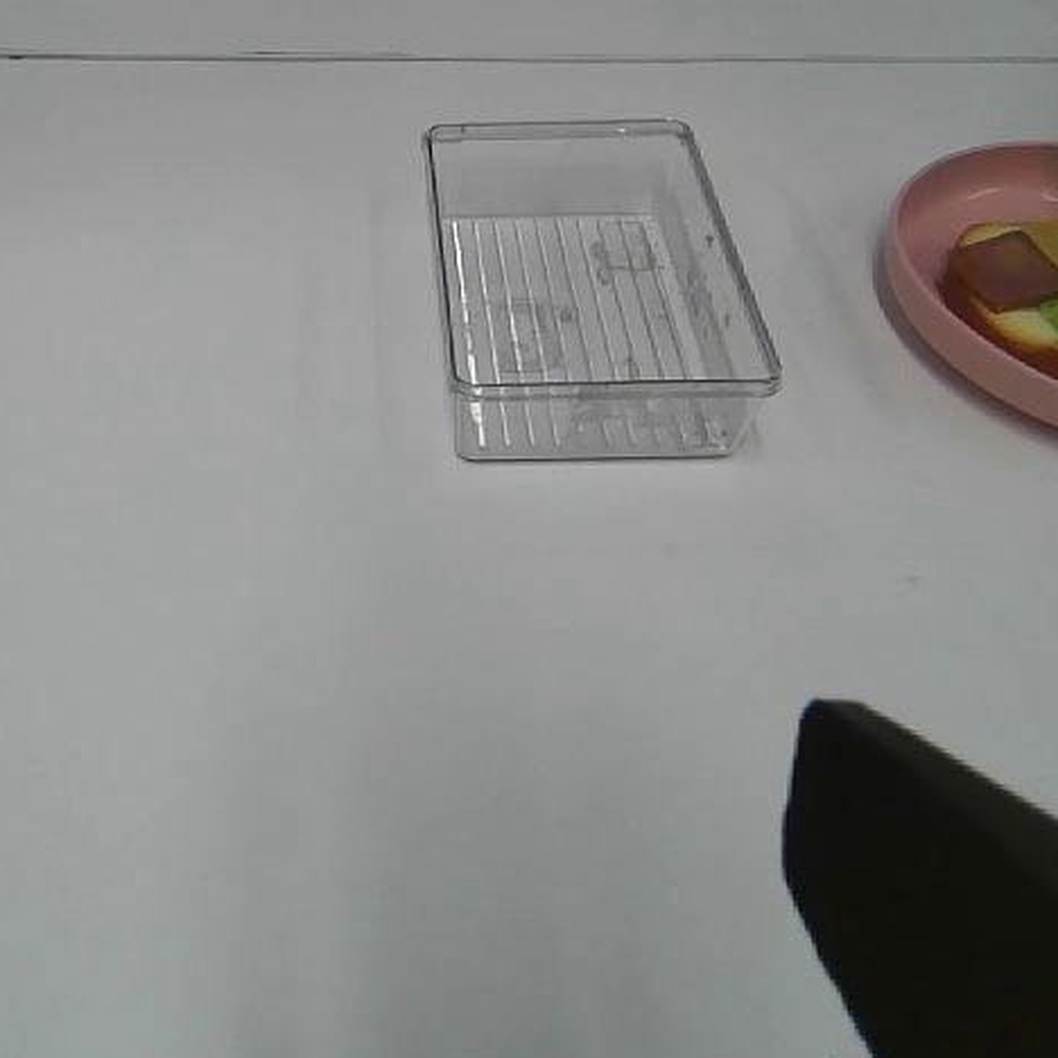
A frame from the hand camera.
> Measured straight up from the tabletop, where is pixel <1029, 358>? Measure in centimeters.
1.9 centimeters.
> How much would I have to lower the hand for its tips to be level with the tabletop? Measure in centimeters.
24.2 centimeters.
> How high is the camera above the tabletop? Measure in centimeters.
35.5 centimeters.
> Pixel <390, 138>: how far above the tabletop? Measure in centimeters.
0.0 centimeters.
